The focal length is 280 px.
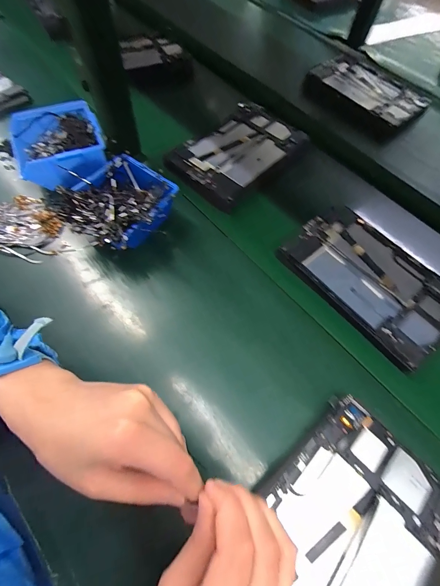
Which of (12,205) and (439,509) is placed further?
(12,205)

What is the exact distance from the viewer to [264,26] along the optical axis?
1.302 metres

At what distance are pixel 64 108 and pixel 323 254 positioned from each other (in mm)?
488

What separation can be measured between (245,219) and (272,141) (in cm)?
18.2

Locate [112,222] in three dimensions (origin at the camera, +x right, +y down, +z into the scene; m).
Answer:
(-0.144, -0.094, 0.378)

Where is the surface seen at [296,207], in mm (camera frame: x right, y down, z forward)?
(165, -183, 609)

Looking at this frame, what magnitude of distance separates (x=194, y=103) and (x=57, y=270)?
0.736 m

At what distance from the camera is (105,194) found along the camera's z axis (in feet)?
1.338

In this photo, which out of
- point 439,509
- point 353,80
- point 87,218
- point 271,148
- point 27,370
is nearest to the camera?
point 27,370

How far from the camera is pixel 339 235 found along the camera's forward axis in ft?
1.449

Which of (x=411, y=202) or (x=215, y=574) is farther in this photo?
(x=411, y=202)

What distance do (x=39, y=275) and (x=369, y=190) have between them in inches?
25.55

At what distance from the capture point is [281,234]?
482 millimetres

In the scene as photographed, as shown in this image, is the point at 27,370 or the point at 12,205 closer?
the point at 27,370

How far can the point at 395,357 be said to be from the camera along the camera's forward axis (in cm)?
36.5

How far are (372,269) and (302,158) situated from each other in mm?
247

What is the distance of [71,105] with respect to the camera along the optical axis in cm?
46.5

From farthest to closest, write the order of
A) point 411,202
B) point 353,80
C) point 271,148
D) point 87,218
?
point 353,80 → point 411,202 → point 271,148 → point 87,218

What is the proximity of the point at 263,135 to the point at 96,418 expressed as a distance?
552mm

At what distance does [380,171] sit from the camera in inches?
22.96

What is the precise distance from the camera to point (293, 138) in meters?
0.546

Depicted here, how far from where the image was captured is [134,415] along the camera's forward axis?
16.6cm

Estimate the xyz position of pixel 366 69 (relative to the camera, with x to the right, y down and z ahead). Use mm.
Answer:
(347, -529, 673)
